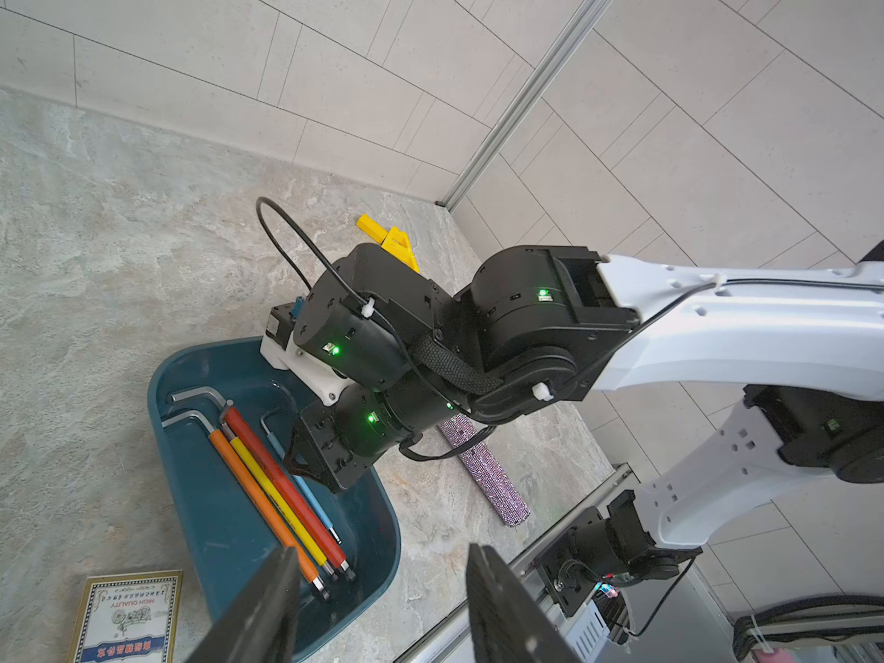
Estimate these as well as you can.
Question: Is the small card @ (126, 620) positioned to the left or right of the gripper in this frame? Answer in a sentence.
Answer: Pretty sure it's left.

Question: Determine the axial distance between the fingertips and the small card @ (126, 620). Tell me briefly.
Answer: Around 77 millimetres to go.

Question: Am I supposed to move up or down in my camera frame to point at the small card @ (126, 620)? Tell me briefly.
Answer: Needs to go down.

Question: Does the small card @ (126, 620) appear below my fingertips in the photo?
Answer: Yes.

